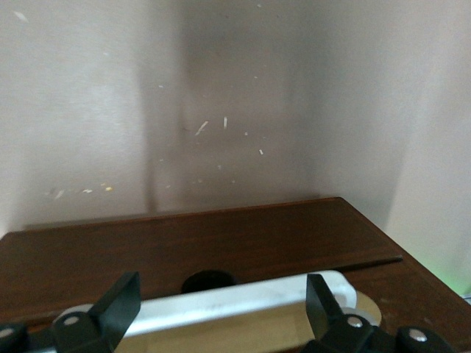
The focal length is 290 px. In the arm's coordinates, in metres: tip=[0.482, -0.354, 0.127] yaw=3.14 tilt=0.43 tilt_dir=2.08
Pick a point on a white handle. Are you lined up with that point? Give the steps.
White handle: pixel (235, 301)
Spot straight below the gripper: (219, 287)
Gap right in the picture: about 0.006 m
Gap up in the picture: about 0.004 m
Picture right, in the arm's axes = (cos(yaw), sin(yaw)) = (cos(3.14), sin(3.14)) = (-1.000, 0.002)
Picture up, in the arm's axes = (-sin(yaw), cos(yaw)) = (-0.002, -1.000)
Move = gap right * picture right + gap up * picture up = 0.006 * (-1.000, 0.002) + 0.004 * (-0.002, -1.000) = (-0.006, -0.004) m
New position = tip + move = (0.482, -0.354) + (-0.006, -0.004) = (0.476, -0.358) m
Distance to move = sqrt((-0.006)^2 + (-0.004)^2) = 0.007 m
Lined up (within 0.02 m)? 0.007 < 0.02, so yes
